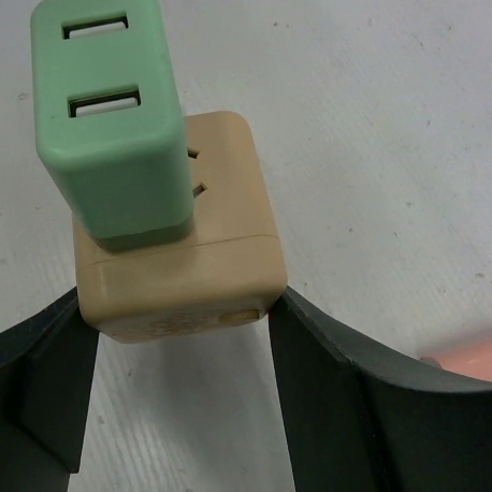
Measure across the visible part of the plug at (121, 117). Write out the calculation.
Real span: about 2.5 cm
Edge pixels: (36, 132), (180, 107)
Apparent span = sqrt((180 - 36)^2 + (132 - 107)^2) = 146 px
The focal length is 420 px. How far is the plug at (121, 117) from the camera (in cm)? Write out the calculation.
Distance from the camera = focal length * real span / apparent span = 420 * 2.5 / 146 = 7.2 cm
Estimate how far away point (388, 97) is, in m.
0.213
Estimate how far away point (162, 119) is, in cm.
7.1
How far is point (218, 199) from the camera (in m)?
0.114
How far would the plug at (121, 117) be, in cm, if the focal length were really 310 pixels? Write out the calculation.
Distance from the camera = focal length * real span / apparent span = 310 * 2.5 / 146 = 5.3 cm
